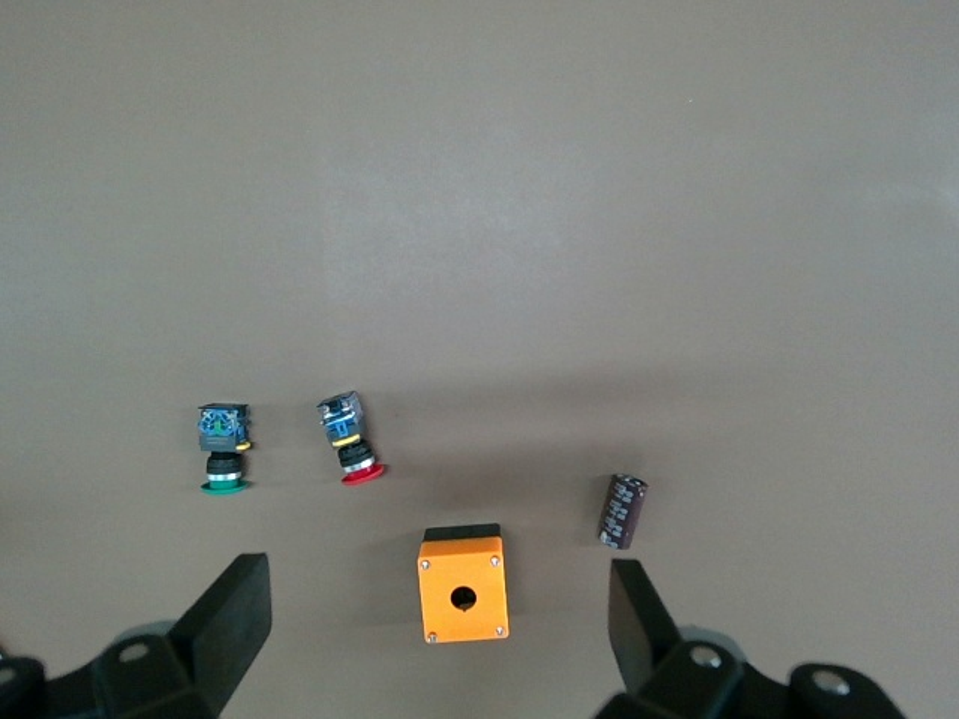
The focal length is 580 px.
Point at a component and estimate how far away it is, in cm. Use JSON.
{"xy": [460, 557], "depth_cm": 48.3}
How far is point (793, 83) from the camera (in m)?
0.49
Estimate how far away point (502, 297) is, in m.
0.52
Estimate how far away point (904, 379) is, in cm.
52.7
